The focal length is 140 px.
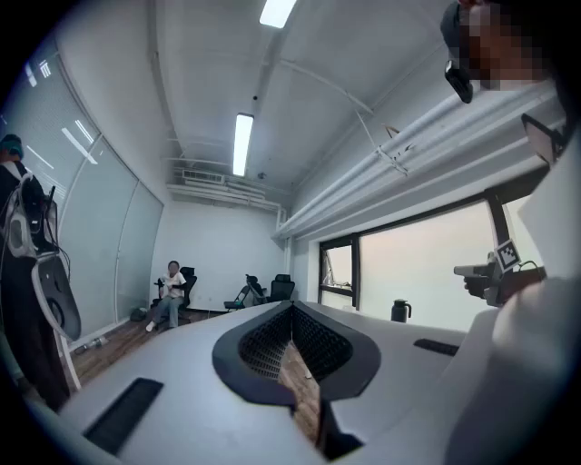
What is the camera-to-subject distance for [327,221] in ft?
7.310

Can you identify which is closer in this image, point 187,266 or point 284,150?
point 284,150

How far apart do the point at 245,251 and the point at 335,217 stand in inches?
88.77

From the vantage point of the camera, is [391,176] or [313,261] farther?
[313,261]

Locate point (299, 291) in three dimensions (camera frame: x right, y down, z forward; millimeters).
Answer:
(204, 1234, 2854)

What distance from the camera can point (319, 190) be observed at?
239.4cm

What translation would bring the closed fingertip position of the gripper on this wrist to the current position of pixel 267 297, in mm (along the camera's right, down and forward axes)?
(-493, 1317, 2698)

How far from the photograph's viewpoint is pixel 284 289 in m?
2.782

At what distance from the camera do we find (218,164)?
271.2cm

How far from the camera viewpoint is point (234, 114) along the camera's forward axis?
5.489 feet

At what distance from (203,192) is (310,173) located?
7.904 feet

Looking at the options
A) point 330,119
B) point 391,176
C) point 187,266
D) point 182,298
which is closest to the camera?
point 391,176

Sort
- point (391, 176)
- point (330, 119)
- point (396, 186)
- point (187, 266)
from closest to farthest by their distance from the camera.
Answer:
point (391, 176) → point (396, 186) → point (330, 119) → point (187, 266)

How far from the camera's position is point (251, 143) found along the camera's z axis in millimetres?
2127

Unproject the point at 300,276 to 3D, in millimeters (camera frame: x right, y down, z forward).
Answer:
(222, 912, 2888)

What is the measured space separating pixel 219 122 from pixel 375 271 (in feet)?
10.831

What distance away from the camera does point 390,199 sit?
121.0 cm

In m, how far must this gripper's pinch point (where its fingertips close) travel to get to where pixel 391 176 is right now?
1.340

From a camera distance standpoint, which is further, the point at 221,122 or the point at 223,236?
the point at 223,236

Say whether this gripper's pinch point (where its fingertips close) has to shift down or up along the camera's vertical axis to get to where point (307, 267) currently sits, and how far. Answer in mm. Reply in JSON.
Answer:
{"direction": "down", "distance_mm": 603}

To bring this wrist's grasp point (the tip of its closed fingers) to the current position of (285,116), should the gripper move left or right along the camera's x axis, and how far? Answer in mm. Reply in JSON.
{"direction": "left", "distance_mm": 70}

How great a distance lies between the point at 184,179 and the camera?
2785mm

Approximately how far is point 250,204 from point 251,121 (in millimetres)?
2082

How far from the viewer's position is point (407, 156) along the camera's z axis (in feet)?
2.520

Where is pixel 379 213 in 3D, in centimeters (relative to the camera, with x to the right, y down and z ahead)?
(97.2, -22.4, 133.7)

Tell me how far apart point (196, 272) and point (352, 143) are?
388.5 centimetres

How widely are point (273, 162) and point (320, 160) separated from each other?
3.116ft
